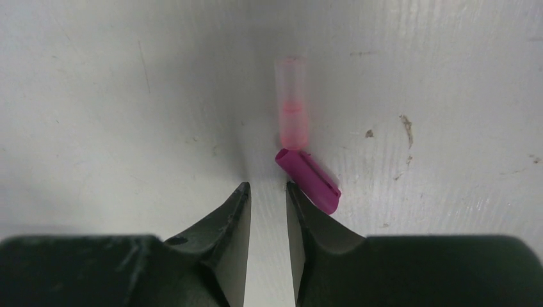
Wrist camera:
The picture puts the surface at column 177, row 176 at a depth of 6.3 in.
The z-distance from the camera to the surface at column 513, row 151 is 4.7 in.
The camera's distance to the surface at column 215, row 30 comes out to 4.4 in.
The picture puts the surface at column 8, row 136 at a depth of 6.5 in.
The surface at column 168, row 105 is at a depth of 5.3 in.
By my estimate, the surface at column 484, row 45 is 3.9 in from the camera.
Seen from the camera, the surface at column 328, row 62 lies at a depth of 4.4 in.
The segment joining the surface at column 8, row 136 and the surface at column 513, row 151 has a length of 10.6 in.
